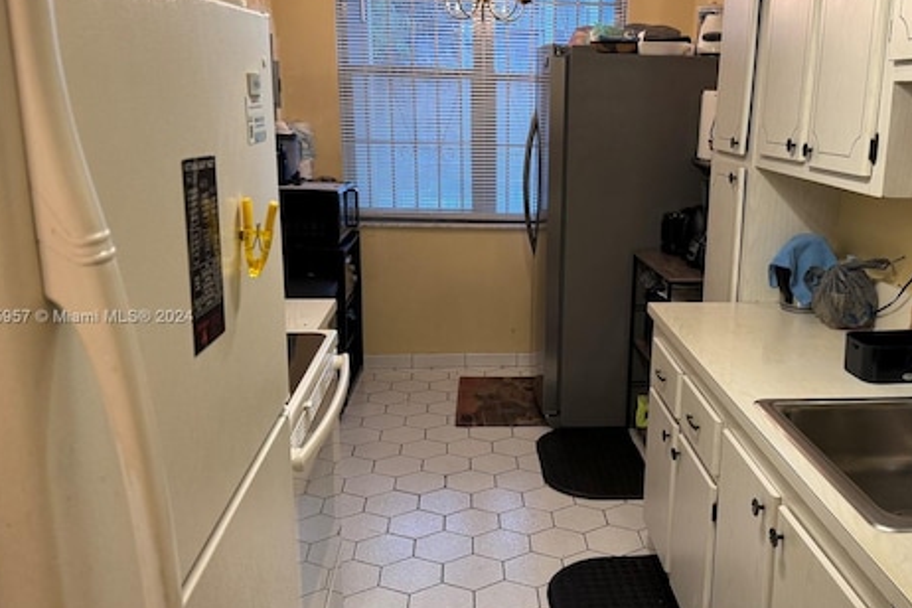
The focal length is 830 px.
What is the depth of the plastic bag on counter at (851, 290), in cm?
248.4
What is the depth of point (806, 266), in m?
2.688
